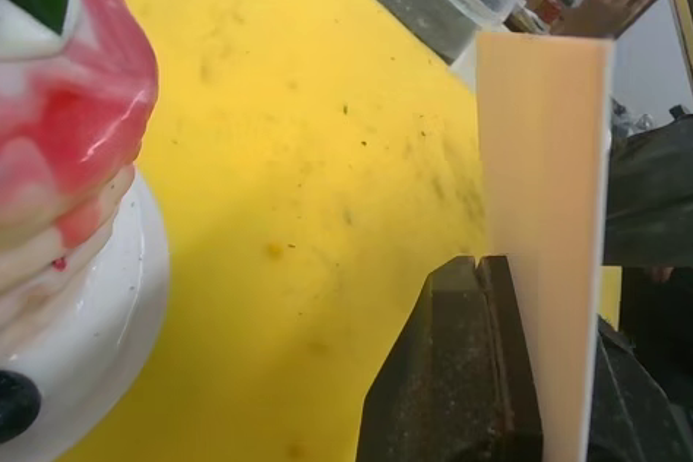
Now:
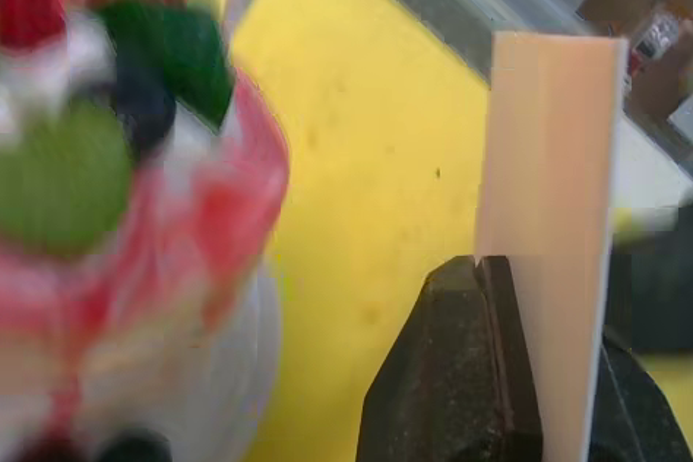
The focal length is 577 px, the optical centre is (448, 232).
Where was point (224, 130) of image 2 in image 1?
[67, 25]
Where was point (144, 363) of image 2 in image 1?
out of view
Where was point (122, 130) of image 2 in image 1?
out of view
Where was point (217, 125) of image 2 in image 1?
[57, 18]
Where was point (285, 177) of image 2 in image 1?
[155, 91]
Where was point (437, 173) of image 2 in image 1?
[345, 109]
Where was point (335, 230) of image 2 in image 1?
[232, 164]
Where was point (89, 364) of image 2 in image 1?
out of view
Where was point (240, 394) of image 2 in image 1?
[121, 331]
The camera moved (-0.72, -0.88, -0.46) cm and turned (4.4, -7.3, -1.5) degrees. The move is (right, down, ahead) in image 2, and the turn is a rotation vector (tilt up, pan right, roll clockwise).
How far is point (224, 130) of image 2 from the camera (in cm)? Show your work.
Same point in image 1: (67, 25)
Lens distortion: too large to triangulate
Estimated depth ~ 10.9 cm
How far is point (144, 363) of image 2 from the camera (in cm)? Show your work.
Same point in image 1: out of view, so can't triangulate
Estimated depth ~ 10.7 cm
